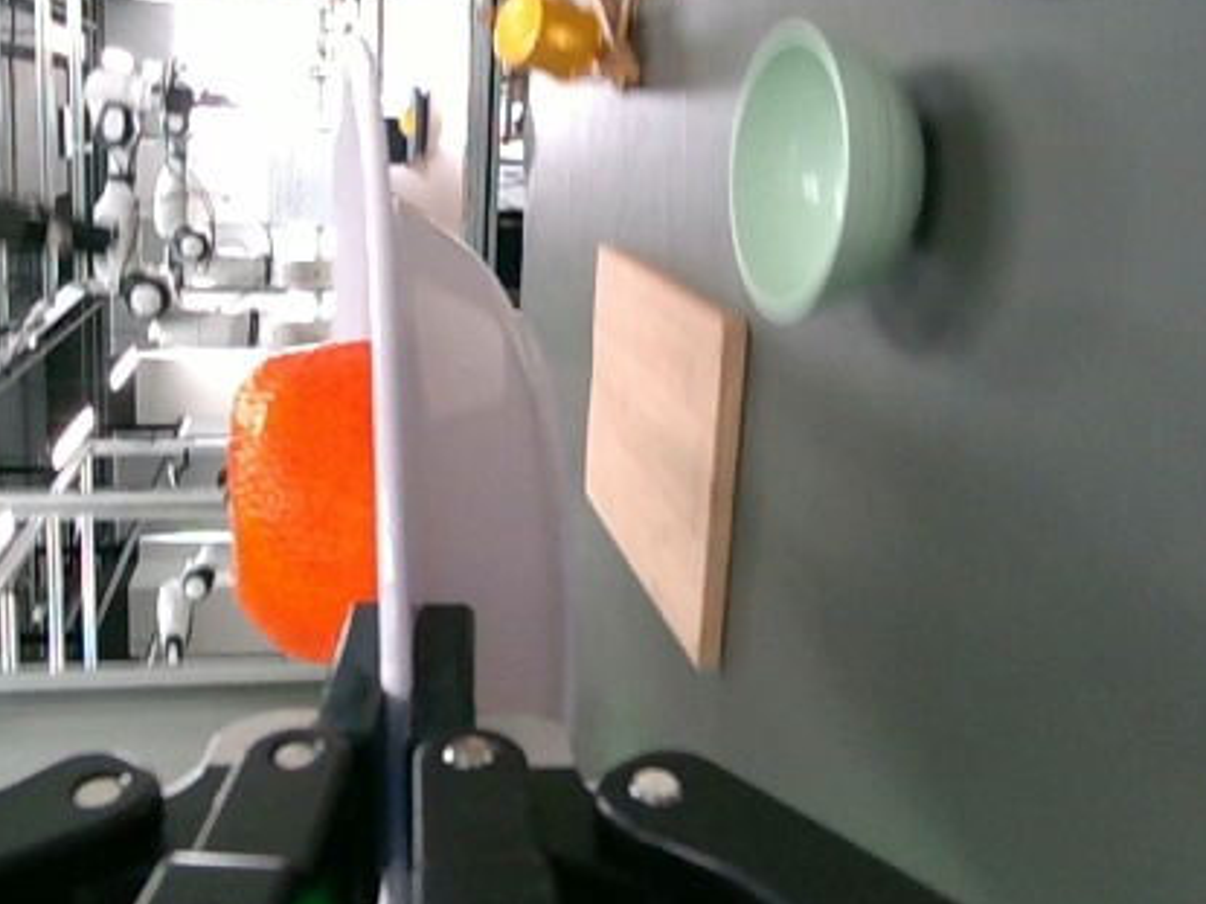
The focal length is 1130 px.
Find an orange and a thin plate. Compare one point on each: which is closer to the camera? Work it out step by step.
Orange: pixel (303, 495), depth ≈ 20.7 cm
Thin plate: pixel (469, 373), depth ≈ 18.5 cm
Compare the depths: 18.5 < 20.7
Closer to the camera: thin plate
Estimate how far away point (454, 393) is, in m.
0.181
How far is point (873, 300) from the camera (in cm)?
54.9
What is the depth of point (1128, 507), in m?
0.375
